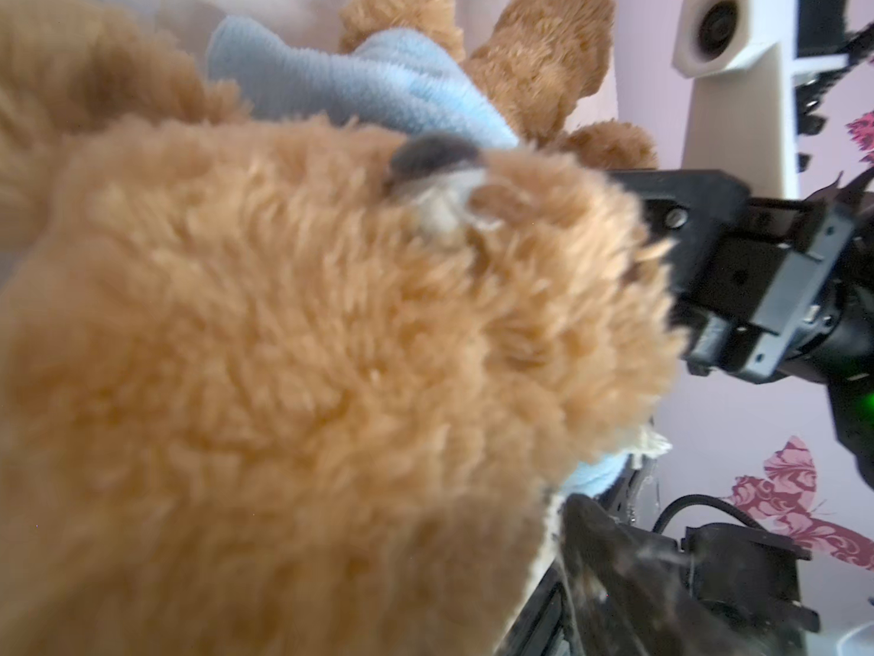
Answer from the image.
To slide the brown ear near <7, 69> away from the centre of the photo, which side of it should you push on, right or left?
right
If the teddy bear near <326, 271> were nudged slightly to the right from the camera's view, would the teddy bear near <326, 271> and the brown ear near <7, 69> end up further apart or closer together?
further apart
